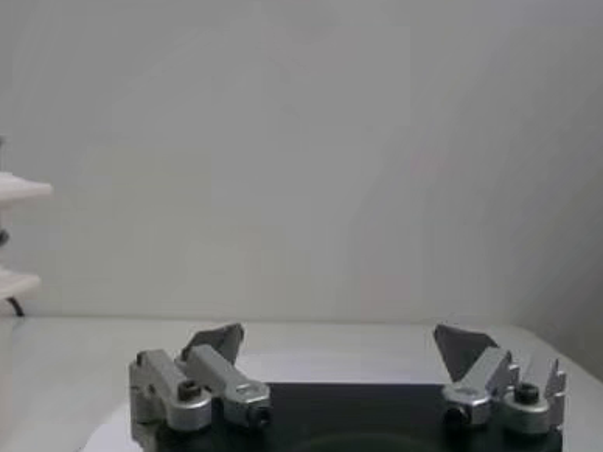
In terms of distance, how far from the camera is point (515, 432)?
0.135 metres

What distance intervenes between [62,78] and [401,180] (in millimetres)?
440

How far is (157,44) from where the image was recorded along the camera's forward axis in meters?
0.627

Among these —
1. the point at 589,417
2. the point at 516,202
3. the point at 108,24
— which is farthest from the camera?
the point at 516,202

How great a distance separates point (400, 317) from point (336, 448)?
594 millimetres

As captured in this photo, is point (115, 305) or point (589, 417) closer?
point (589, 417)

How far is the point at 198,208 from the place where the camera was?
665 millimetres

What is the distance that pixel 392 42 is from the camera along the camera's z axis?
2.080 ft

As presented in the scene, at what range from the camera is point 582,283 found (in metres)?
0.703

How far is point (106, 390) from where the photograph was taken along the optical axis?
1.523 ft

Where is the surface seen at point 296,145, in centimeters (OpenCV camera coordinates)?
(-0.6, -10.2, 65.4)

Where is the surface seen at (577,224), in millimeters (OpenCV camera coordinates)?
(376, -2, 687)

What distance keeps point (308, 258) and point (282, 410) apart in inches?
21.18

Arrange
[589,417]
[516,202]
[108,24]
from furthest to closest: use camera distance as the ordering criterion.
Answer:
[516,202] → [108,24] → [589,417]

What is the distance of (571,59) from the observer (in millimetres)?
645

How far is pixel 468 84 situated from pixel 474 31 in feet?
0.213

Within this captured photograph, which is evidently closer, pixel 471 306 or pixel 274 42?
pixel 274 42

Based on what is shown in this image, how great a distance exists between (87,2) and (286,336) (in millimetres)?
469

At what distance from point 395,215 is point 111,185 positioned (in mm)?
366

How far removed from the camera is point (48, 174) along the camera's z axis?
0.653 metres

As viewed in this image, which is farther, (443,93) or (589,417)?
(443,93)

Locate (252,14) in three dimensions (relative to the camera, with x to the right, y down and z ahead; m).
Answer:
(-0.059, -0.257, 0.623)

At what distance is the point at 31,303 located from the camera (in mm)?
682
